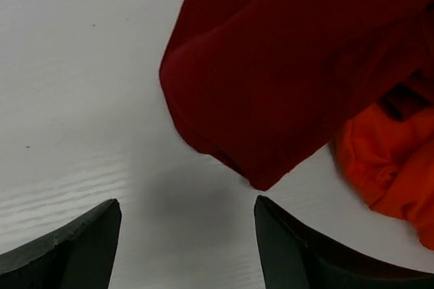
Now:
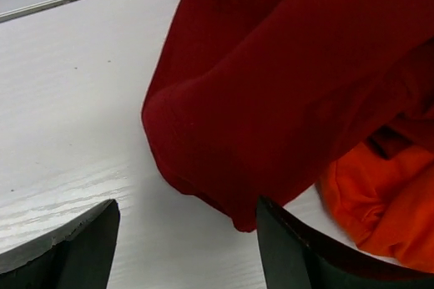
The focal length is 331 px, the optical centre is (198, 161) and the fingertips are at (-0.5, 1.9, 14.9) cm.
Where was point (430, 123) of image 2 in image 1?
out of view
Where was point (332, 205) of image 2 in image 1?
[346, 166]
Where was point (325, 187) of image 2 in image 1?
[340, 147]
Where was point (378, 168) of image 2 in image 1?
[393, 130]
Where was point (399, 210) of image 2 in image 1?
[412, 171]
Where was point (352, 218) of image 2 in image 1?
[366, 178]
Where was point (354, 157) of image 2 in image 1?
[369, 118]
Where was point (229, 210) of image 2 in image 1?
[245, 170]
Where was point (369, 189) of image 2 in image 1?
[383, 150]
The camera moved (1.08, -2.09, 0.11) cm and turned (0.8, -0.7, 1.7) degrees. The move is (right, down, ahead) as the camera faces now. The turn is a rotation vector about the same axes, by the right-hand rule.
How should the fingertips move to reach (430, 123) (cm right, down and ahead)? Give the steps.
Match in image 1: out of view, so can't triangulate
Estimated depth ~ 15.6 cm
Right of the camera ~ 11.1 cm
Down from the camera ~ -1.9 cm
From the fingertips = (right, down, depth) - fingertips = (11.1, -1.9, 15.6) - (-0.5, 1.9, 14.9) = (11.6, -3.8, 0.7) cm
If I closed now, would that point be between the fingertips? no
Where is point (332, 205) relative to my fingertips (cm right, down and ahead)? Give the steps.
Match in image 1: (346, 166)
Lens distortion: small
With the camera's turn undone = (346, 166) rotated by (-0.8, 0.7, -1.7) degrees = (351, 166)
Disparity in y = 166 - 205 = -39 px
Pixels from centre = 166 - 161 = 5 px
Depth = (focal length * move down - pixels from centre * move ahead) / disparity = (331 * (-2.09) - 5 * 0.11) / (-39) = (-691.79 - 0.55) / (-39) = -692.34 / (-39) = 17.8 cm
Right of the camera = (x - centre x) * depth / focal length = (332 - 198) * 17.8 / 331 = 7.2 cm
Down from the camera = (y - centre y) * depth / focal length = (205 - 161) * 17.8 / 331 = 2.4 cm
From the fingertips = (right, down, depth) - fingertips = (7.2, 2.4, 17.8) - (-0.5, 1.9, 14.9) = (7.7, 0.5, 2.9) cm
If I closed now, would that point be between the fingertips? no
